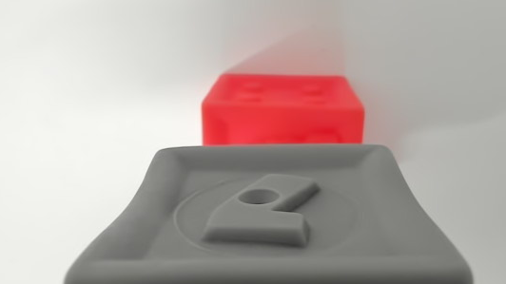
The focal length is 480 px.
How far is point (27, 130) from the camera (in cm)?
21.6
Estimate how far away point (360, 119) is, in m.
0.160
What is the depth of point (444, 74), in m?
0.206
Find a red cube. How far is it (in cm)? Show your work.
Location: (246, 107)
Endpoints: (202, 109), (362, 107)
Size in pixels = sqrt((362 - 202)^2 + (109 - 107)^2) = 160 px
Actual size ≈ 5.3 cm
Distance = focal length * actual size / size in pixels = 480 * 5.3 / 160 = 15.9 cm
